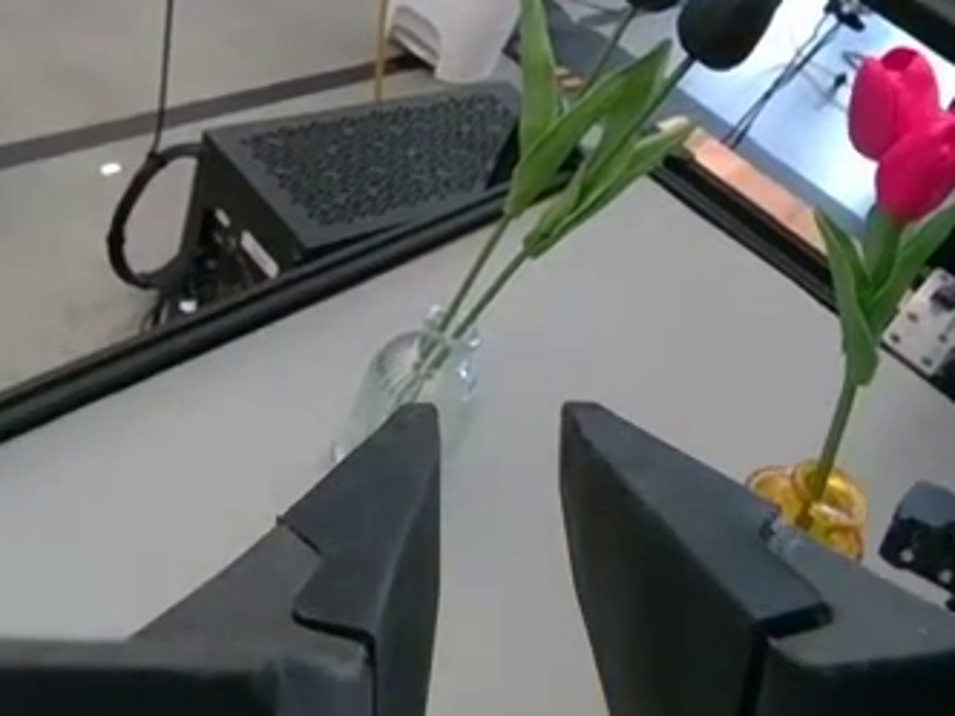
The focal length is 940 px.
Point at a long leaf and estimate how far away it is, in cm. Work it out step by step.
Pixel: (622, 90)
Edges: (509, 192), (666, 52)
Span in the image = √((666 − 509)² + (192 − 52)²) = 210 px
Physical span ≈ 9.1 cm
Distance = focal length × physical span / span in the image = 940 × 9.1 / 210 = 40.7 cm
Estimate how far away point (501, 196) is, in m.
0.763
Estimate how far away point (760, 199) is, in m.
0.916
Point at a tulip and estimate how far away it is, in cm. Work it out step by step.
Pixel: (898, 87)
Edges: (862, 63), (908, 129)
Span in the image = √((908 − 862)² + (129 − 63)²) = 80 px
Physical span ≈ 3.3 cm
Distance = focal length × physical span / span in the image = 940 × 3.3 / 80 = 38.8 cm
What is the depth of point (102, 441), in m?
0.484
